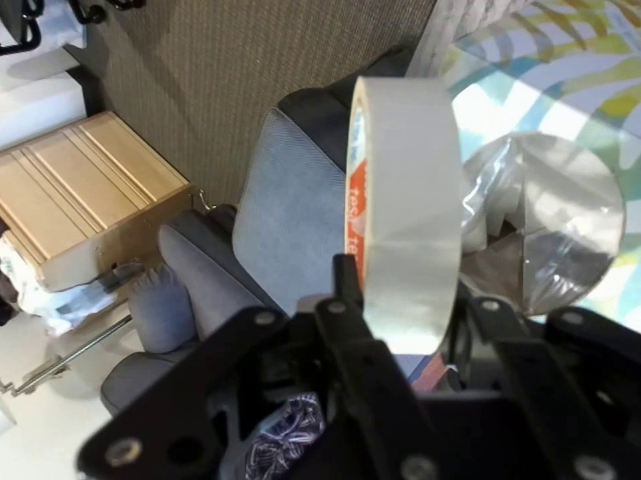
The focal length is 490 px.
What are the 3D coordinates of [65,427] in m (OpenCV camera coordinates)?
(-1.059, 0.780, 1.993)

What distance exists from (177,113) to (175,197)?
360 mm

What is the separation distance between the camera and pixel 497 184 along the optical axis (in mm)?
200

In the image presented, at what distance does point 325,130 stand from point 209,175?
1.21 meters

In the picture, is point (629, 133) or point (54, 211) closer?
point (629, 133)

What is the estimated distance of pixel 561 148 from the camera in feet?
0.56

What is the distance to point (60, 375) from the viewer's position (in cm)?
209.1

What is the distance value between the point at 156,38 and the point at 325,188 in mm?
1244

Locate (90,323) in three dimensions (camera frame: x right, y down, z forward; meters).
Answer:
(-1.062, 0.384, 2.223)

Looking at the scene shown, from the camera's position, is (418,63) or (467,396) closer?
(467,396)

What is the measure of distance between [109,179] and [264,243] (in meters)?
1.19

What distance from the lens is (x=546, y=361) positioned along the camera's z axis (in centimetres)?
10.1

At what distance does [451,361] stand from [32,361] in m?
2.39

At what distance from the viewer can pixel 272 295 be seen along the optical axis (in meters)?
1.29

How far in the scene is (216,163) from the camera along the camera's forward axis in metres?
1.95

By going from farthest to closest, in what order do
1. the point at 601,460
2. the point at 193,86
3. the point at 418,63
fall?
the point at 193,86, the point at 418,63, the point at 601,460

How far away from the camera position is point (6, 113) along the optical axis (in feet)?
6.67

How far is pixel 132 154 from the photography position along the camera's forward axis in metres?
2.16

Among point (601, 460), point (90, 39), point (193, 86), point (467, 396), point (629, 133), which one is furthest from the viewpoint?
point (90, 39)

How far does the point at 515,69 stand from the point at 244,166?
1.71m

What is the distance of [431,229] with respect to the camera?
0.457ft

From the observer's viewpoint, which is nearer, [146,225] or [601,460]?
[601,460]

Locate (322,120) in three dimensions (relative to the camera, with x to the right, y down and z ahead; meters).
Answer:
(0.003, -0.227, 0.928)
